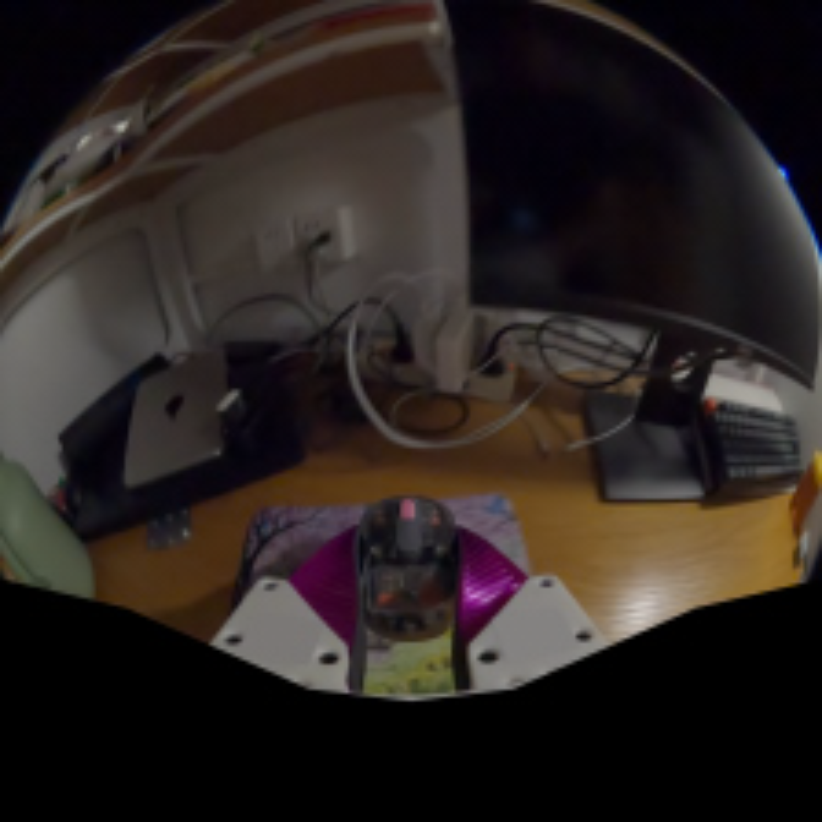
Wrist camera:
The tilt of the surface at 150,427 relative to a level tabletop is 7 deg.
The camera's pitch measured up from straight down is 51 deg.
